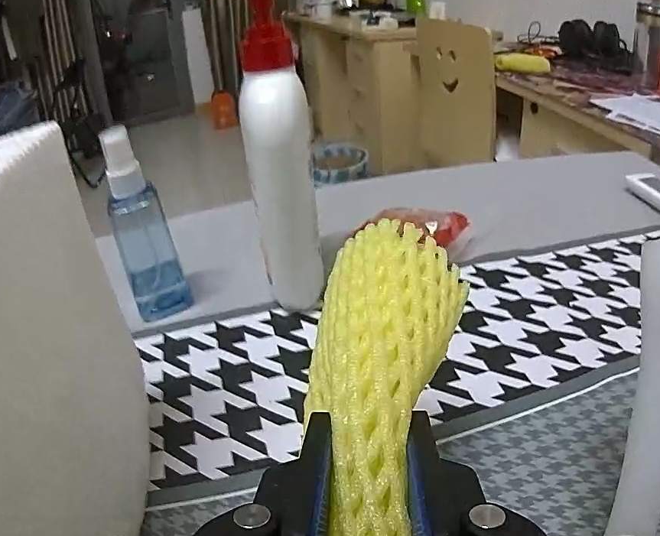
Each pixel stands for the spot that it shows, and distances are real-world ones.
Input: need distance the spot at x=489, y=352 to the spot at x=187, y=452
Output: 6.8 inches
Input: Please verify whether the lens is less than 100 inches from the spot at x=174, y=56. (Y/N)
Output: N
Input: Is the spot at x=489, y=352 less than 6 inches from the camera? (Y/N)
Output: N
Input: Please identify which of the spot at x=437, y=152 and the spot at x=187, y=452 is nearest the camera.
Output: The spot at x=187, y=452
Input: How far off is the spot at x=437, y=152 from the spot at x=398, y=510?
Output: 49.5 inches
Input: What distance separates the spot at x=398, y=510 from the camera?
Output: 3.5 inches
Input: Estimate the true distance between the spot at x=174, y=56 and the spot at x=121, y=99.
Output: 21.9 inches
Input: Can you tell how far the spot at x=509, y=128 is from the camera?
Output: 40.3 inches
